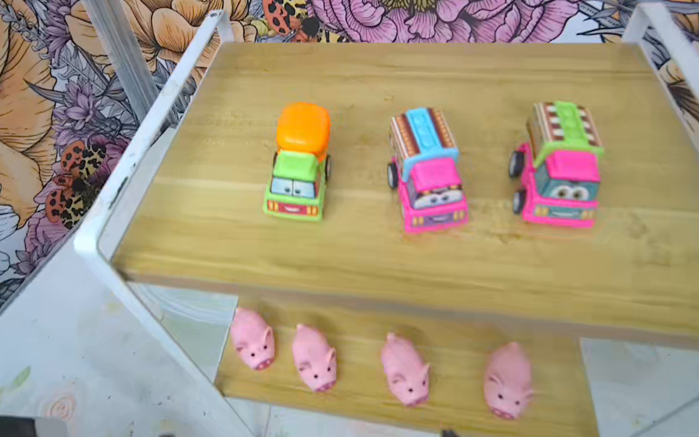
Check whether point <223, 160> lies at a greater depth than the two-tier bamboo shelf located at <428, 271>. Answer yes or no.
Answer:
yes
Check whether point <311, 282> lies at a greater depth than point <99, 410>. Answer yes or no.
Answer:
no
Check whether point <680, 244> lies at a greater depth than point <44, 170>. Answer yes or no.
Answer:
no
